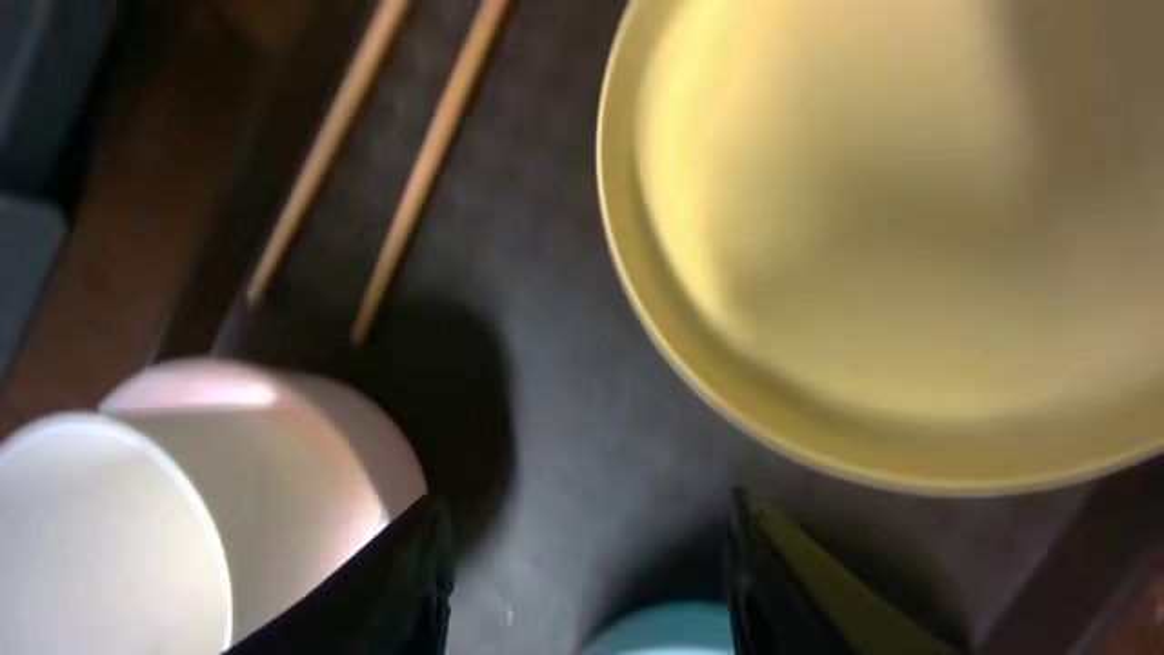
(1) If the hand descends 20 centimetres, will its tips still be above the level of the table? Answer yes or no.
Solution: no
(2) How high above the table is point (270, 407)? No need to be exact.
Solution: 6 centimetres
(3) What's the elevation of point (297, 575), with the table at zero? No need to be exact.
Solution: 7 centimetres
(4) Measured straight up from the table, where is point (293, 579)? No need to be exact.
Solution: 8 centimetres
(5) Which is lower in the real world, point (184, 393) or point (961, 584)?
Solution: point (961, 584)
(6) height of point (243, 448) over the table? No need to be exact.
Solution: 7 centimetres
